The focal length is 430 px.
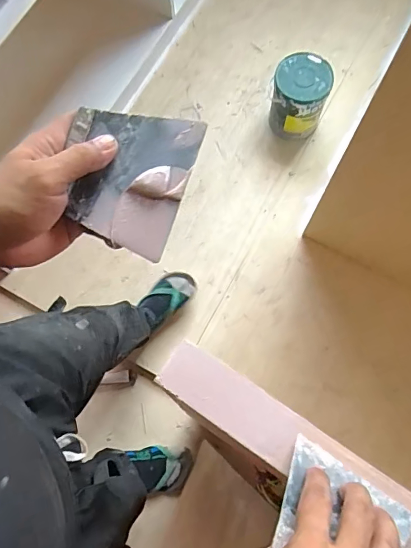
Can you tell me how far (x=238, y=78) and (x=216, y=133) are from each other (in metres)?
0.18

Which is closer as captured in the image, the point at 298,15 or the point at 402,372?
the point at 402,372

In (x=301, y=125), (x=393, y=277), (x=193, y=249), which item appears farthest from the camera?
(x=193, y=249)

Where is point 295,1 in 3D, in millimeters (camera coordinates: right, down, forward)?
(304, -913, 1451)

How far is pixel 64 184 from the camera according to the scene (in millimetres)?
308

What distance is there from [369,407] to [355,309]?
27.3 centimetres

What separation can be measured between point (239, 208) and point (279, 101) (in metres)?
0.35

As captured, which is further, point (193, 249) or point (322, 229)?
point (193, 249)

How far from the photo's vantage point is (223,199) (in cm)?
144.4

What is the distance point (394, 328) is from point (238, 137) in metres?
0.76

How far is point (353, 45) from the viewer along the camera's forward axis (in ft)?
4.58

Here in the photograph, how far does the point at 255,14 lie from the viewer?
1.43 metres

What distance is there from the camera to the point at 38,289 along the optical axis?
50.08 inches

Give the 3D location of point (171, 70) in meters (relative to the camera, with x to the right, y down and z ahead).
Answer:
(-0.104, -0.617, 1.310)

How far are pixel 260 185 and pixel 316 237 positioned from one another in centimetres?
29.1

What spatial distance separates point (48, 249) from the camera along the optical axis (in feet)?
1.12

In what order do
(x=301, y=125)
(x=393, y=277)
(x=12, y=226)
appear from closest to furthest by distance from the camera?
1. (x=12, y=226)
2. (x=393, y=277)
3. (x=301, y=125)

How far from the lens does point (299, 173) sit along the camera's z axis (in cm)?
134.3

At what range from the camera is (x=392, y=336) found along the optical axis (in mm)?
1172

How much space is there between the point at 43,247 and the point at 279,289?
3.356 ft

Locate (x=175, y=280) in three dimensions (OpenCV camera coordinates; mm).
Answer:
(-86, 18, 1240)

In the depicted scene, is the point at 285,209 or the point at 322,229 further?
the point at 285,209

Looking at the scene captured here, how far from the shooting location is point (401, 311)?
1.15m
